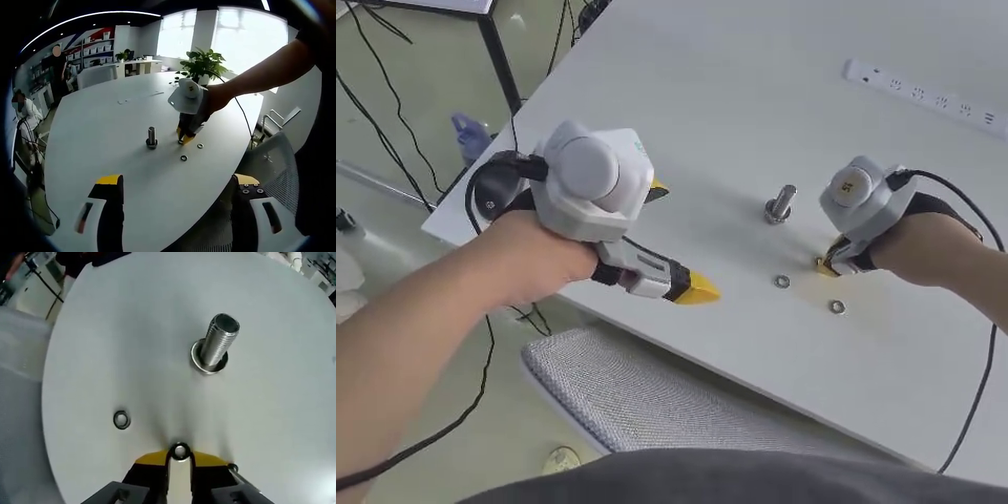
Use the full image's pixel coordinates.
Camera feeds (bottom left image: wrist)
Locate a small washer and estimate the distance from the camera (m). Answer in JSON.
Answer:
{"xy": [180, 452], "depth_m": 0.114}

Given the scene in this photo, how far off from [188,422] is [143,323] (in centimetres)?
12.4

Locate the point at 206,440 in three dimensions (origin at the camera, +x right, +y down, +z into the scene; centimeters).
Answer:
(3.6, 5.8, 11.6)

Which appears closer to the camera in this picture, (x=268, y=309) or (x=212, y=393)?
(x=212, y=393)

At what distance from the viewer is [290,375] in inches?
5.05

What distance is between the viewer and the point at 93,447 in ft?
0.39

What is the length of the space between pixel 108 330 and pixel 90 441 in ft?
0.44

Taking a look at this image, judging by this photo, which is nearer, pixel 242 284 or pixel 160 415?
pixel 160 415

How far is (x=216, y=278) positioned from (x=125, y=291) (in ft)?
0.50

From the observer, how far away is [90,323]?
167 millimetres

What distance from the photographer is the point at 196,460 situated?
82mm

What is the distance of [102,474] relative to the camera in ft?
0.36

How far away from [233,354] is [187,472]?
131mm

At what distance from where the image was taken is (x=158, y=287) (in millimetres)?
177

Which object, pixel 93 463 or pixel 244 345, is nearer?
pixel 93 463

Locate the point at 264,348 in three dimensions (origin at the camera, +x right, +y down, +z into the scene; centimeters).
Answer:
(12.0, -4.1, 14.0)

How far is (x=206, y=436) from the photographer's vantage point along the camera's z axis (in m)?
0.12

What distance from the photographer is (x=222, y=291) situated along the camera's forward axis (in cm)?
17.1
